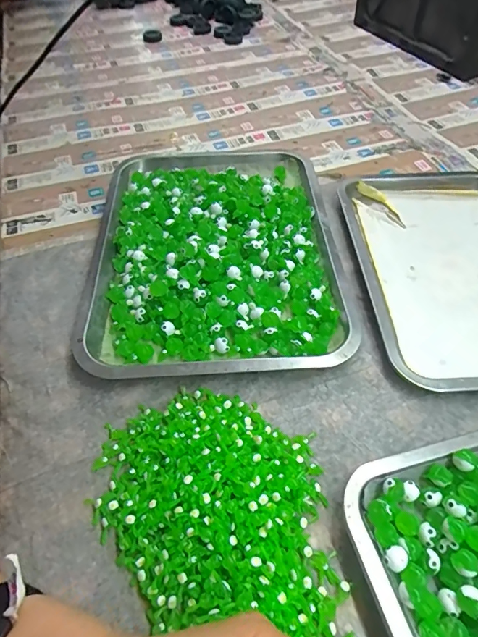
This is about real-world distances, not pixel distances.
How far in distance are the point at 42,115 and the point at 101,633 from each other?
0.729 meters

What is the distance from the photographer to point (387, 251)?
0.471 meters

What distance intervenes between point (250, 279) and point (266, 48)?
0.656m

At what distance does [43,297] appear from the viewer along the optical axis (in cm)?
43.7

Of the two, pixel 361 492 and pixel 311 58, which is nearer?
pixel 361 492

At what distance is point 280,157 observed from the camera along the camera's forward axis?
56.7 centimetres

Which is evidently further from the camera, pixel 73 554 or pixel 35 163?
pixel 35 163

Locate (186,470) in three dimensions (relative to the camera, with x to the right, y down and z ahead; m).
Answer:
(-0.038, 0.111, 0.305)

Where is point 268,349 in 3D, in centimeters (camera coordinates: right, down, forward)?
(2.7, 2.9, 38.1)

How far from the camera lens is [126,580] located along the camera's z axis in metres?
0.280

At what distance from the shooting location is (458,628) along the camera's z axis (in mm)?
251

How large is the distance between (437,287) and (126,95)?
2.056ft

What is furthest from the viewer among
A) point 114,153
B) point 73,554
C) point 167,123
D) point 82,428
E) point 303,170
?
point 167,123

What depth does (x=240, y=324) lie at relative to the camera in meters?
0.393

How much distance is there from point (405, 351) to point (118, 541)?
0.285 meters

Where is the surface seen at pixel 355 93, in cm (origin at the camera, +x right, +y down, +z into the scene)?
(19.7, -38.2, 70.8)

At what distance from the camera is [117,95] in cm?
72.2

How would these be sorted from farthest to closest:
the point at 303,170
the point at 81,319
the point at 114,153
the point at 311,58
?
the point at 311,58
the point at 114,153
the point at 303,170
the point at 81,319

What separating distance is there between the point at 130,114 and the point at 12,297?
1.351 feet

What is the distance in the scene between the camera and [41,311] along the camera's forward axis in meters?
0.426

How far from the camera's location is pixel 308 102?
698mm

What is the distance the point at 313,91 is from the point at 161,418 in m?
0.626

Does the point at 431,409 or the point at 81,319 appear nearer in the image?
the point at 431,409
